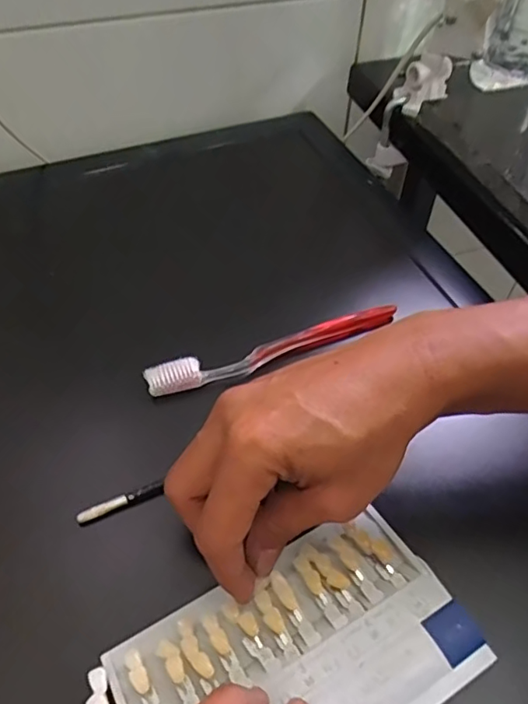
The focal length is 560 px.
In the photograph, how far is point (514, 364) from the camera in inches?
10.08

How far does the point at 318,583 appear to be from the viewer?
0.29 metres

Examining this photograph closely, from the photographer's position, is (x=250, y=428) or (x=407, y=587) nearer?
(x=250, y=428)

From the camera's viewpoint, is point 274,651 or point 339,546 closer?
point 274,651

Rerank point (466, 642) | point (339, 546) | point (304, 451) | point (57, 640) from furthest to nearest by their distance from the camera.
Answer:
point (57, 640), point (339, 546), point (466, 642), point (304, 451)

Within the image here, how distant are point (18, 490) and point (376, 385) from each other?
0.37 metres

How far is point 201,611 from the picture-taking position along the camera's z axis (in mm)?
285

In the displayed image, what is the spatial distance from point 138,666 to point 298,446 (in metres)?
0.14

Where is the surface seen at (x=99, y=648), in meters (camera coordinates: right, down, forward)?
(-0.136, 0.246, 0.464)

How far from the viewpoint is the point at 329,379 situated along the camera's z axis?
0.858 ft

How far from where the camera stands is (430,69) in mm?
486

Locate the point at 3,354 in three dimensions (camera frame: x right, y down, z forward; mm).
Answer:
(-235, 2, 505)

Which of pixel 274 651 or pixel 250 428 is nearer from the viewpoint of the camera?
pixel 250 428

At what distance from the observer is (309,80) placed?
23.79 inches

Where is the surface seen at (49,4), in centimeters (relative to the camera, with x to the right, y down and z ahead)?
(-19.9, -32.2, 52.0)

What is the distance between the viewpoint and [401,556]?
30.6 cm

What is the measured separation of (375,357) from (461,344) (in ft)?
0.13

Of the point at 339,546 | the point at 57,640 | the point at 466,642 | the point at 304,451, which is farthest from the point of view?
the point at 57,640

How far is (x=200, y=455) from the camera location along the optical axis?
0.914ft

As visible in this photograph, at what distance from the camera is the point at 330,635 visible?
27.7 cm

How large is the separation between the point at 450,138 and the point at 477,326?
0.862 ft

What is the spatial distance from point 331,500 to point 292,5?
50.2cm
